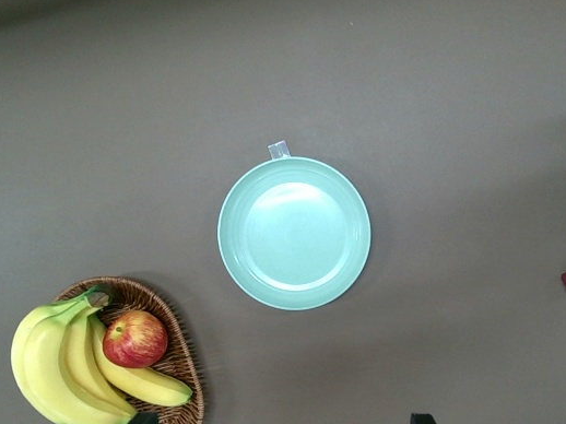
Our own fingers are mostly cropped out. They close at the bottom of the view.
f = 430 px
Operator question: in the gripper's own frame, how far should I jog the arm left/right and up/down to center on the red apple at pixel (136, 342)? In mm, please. 210 left, then 69 down
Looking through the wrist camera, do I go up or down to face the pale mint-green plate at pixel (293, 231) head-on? up
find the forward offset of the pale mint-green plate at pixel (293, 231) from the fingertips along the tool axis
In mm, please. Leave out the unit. 409
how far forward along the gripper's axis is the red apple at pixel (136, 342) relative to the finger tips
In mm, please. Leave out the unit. 357
